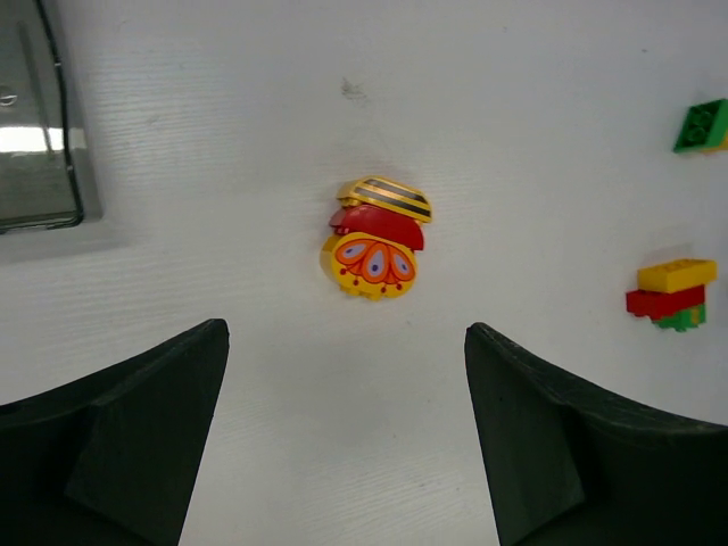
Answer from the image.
the yellow smiley-face brick approach depth from the jaw tips - 17.1 cm
the yellow smiley-face brick sideways correction - 28.4 cm to the right
